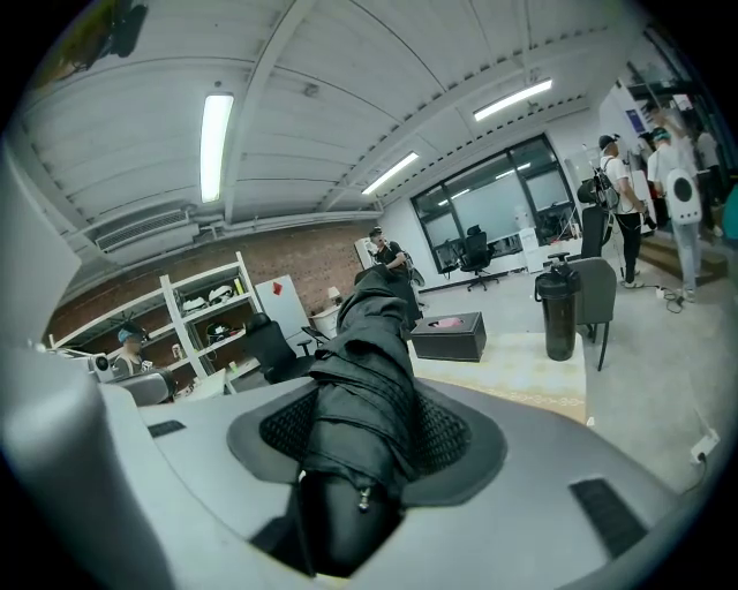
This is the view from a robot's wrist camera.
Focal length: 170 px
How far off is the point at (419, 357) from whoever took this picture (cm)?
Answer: 55.2 centimetres
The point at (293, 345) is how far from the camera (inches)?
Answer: 91.6 inches
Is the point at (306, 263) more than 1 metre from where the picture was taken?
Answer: yes
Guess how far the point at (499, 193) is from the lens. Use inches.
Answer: 114.5 inches
